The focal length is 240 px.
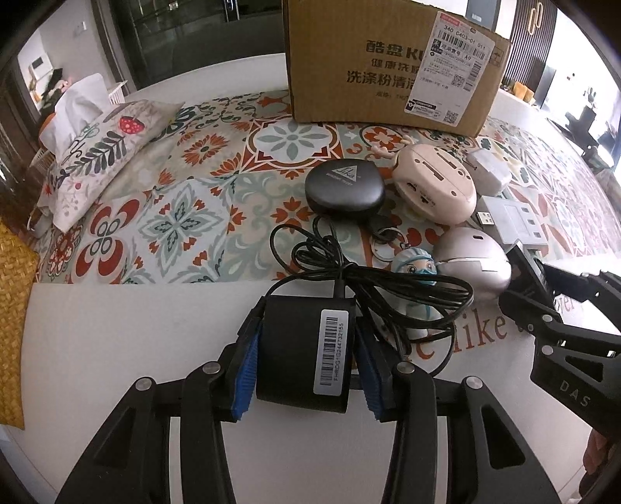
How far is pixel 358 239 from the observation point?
158 millimetres

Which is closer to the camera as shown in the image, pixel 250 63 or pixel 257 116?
pixel 257 116

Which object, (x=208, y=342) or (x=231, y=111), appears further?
(x=231, y=111)

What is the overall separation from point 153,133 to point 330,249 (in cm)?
28.5

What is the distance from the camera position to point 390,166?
0.192m

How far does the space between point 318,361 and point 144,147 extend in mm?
328

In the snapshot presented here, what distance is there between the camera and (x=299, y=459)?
98 millimetres

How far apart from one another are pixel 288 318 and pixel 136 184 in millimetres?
232

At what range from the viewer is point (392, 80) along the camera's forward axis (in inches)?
6.66

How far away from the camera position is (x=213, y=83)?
32.7 centimetres

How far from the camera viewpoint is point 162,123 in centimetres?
23.6

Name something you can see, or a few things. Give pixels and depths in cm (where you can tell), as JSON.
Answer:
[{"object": "black pebble-shaped case", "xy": [343, 189], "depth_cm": 14.3}, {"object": "black power adapter", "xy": [304, 350], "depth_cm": 9.7}, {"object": "patterned tile-print cloth", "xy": [175, 201], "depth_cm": 18.1}, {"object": "floral fabric tissue cover", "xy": [97, 151]}, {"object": "brown cardboard box", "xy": [388, 62]}, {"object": "white bench", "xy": [135, 330], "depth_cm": 13.2}]

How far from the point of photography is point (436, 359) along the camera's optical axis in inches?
4.73

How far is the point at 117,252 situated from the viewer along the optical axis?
0.528ft

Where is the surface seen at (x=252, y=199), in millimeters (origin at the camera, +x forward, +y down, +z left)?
(178, -50, 43)

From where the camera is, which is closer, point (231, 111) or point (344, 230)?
point (344, 230)

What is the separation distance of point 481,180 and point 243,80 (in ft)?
1.291

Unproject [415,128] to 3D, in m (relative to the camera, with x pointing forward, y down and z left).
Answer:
(0.225, -0.158, -0.126)
